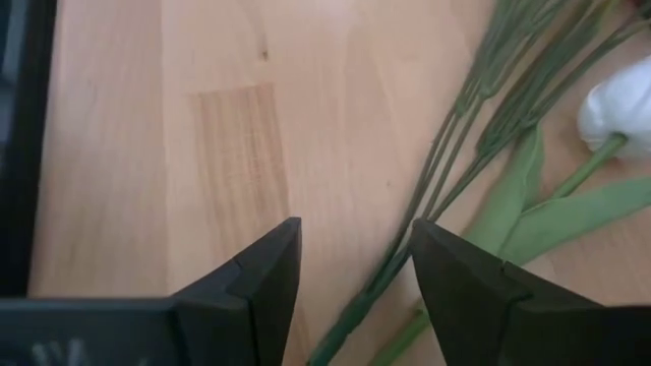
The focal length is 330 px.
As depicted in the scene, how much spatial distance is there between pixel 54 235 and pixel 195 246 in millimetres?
51

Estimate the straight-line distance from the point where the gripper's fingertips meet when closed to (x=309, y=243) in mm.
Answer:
19

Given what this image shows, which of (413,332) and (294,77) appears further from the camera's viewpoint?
(294,77)

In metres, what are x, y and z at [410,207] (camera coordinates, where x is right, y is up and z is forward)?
(0.033, -0.010, 0.125)

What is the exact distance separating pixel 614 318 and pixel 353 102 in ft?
0.376

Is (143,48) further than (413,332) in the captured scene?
Yes

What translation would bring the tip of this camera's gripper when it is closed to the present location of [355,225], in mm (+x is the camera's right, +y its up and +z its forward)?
(1, 2, 14)

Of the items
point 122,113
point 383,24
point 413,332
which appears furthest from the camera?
point 383,24

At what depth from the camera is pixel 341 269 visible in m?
0.117

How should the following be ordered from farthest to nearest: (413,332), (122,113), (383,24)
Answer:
(383,24) > (122,113) > (413,332)

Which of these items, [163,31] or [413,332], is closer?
[413,332]

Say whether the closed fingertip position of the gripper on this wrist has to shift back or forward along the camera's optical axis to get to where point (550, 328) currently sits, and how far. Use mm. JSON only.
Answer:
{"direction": "back", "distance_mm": 60}

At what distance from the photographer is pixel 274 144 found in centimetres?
13.2

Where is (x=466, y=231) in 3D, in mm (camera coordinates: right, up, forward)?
(53, -19, 124)

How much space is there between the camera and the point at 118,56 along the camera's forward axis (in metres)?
0.143

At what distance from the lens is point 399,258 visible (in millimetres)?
118

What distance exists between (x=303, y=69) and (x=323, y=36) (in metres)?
0.021

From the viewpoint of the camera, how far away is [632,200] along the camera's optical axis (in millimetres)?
118

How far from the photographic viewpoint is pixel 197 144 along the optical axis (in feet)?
0.429

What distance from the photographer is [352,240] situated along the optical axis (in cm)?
12.1

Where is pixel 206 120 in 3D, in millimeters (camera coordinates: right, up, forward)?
(-48, 24, 135)

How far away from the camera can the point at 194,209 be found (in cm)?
12.2

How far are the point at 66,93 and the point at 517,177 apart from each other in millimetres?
186

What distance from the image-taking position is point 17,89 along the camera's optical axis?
13.2 centimetres

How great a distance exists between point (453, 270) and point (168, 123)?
0.118 m

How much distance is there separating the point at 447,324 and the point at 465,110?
9.4 cm

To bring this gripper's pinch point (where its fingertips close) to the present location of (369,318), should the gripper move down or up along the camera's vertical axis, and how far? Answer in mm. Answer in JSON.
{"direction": "down", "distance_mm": 29}
